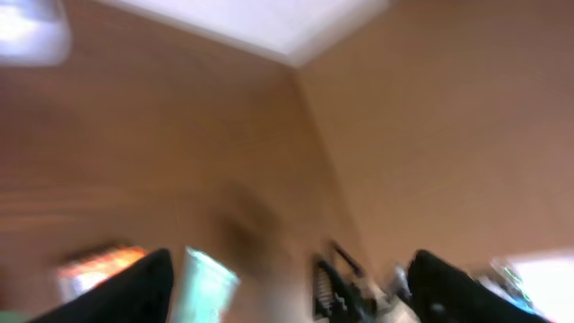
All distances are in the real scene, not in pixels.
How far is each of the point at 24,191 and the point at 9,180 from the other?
0.057 ft

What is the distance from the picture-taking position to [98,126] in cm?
41.0

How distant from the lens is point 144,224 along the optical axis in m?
0.41

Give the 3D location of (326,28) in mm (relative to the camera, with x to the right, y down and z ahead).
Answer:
(111, -404, 879)

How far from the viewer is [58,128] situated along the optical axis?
36.9 cm

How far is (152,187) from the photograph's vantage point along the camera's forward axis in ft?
1.46

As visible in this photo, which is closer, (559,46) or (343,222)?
(559,46)

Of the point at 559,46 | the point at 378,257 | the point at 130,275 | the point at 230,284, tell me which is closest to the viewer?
the point at 130,275

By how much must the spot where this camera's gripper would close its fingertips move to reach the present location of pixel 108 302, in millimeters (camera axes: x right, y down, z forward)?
(-39, -2, -31)

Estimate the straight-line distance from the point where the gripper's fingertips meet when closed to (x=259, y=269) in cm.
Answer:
49.5

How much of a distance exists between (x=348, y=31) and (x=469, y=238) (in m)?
0.69

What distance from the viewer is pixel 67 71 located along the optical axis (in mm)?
405

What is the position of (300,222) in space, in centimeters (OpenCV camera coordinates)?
(2.8, 14.9, 72.2)

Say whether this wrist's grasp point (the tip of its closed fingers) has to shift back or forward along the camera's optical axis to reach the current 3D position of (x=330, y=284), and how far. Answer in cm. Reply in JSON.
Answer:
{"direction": "forward", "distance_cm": 28.6}

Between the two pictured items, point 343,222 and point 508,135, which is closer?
point 508,135

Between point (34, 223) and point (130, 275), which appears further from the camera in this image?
point (34, 223)

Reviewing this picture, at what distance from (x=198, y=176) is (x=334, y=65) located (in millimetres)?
616

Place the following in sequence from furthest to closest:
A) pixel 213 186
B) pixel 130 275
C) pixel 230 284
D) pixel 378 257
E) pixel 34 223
1. pixel 378 257
2. pixel 213 186
3. pixel 230 284
4. pixel 34 223
5. pixel 130 275

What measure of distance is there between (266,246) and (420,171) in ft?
1.60

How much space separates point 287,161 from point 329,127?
249 mm

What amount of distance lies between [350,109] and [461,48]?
329mm

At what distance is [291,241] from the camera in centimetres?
66.3

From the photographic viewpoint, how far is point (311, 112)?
991 millimetres

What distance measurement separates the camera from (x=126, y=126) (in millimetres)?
445

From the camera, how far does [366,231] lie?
916mm

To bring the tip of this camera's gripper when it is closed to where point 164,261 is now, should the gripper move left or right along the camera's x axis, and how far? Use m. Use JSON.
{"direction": "left", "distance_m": 0.039}

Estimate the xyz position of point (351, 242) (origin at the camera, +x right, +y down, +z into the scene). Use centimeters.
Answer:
(18.9, 24.8, 89.3)
